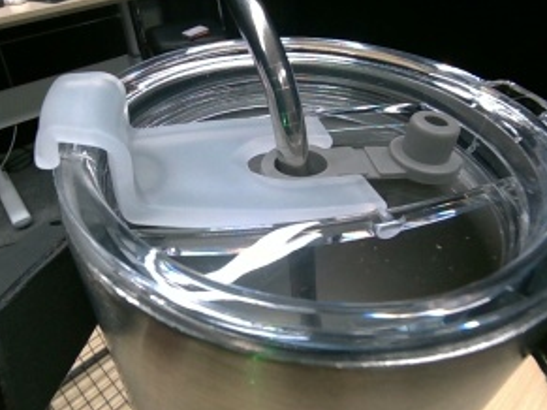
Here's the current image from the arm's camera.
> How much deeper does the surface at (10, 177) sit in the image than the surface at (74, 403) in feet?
4.7
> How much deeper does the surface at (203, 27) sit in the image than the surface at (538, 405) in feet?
5.6
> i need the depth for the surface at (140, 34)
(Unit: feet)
6.5
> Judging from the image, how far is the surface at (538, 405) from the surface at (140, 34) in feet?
6.9
